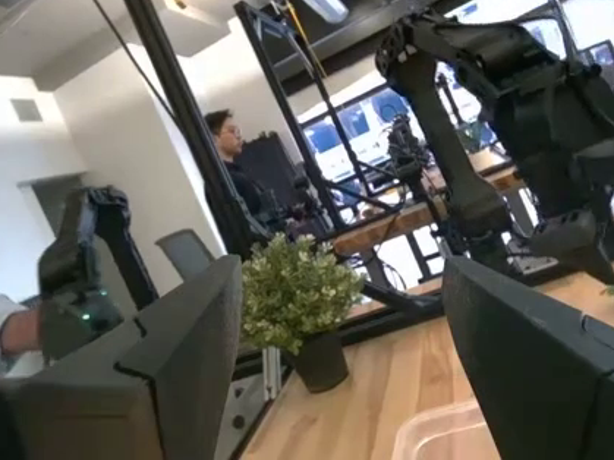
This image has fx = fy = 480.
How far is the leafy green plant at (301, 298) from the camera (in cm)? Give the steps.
Physical size: about 15.2 cm
Edges: (300, 346), (303, 236)
Apparent size = sqrt((303 - 300)^2 + (346 - 236)^2) = 110 px
Distance from the camera = focal length * physical size / apparent size = 480 * 15.2 / 110 = 66.3 cm
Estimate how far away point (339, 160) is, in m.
3.95
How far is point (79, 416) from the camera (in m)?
0.04
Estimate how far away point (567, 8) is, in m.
4.05
